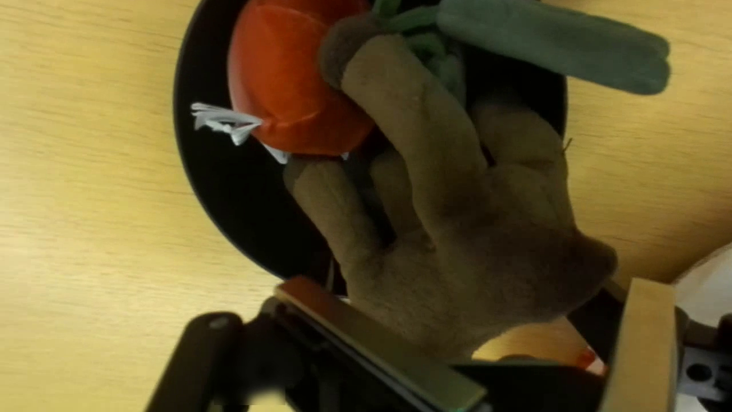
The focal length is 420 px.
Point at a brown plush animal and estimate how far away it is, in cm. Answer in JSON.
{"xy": [492, 265], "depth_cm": 13.3}
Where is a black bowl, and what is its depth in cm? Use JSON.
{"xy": [235, 173], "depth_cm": 22.5}
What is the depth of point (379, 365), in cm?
8.4
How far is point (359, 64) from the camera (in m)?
0.144
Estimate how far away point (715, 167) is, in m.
0.261
